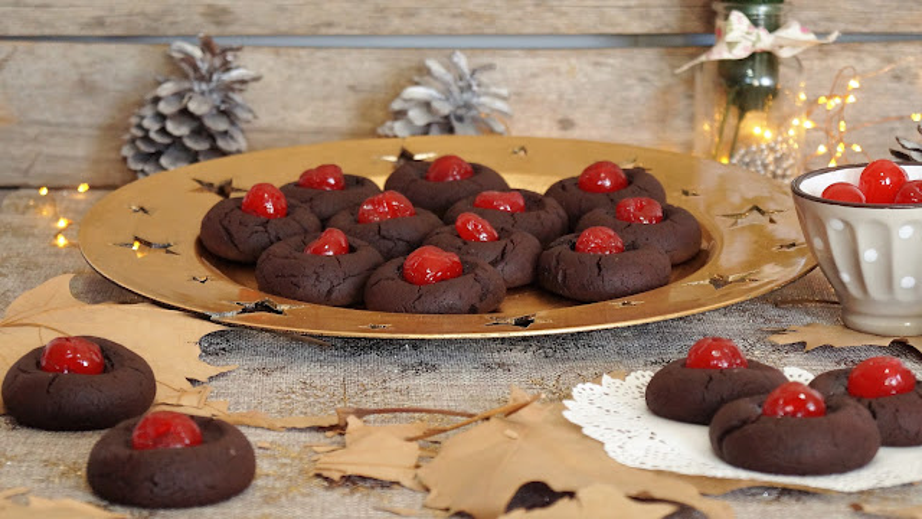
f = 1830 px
Compute the real length of the ribbon bow at (758, 41).
[a] 43 mm [b] 84 mm
b
Can you estimate how long the gold plate at (229, 291) is?
[a] 513 mm [b] 848 mm [c] 311 mm [d] 1402 mm
c
For a 110 mm opening, is the pine cone at (192, 111) narrow enough?
[a] Yes [b] No
a
What's the physical length of the pine cone at (192, 111)?
[a] 87 mm [b] 130 mm
a
If you stretched a string from the gold plate at (229, 291) straight to the chocolate cookie at (172, 467), how long would it be?
[a] 166 mm [b] 261 mm
a
How much length does the chocolate cookie at (172, 467) have?
[a] 53 mm [b] 37 mm
a
What is the true 3D distance from the cherry at (166, 431) to the ribbon bow at (758, 41)?
[a] 63 mm [b] 452 mm [c] 235 mm [d] 122 mm
b
